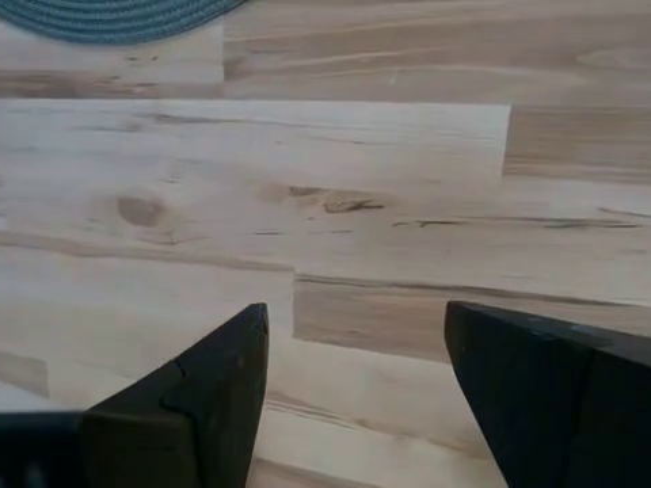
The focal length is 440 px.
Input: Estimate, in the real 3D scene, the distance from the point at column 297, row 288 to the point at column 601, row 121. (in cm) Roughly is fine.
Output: Best guess: 17 centimeters.
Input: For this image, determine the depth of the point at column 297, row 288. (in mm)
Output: It's roughly 247 millimeters from the lens.
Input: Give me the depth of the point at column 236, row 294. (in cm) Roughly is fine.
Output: 26 centimeters, roughly.
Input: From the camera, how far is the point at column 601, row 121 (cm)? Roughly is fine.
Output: 19 centimeters.
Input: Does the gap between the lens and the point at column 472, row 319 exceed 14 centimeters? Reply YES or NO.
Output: NO
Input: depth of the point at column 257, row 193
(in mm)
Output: Depth: 241 millimeters.
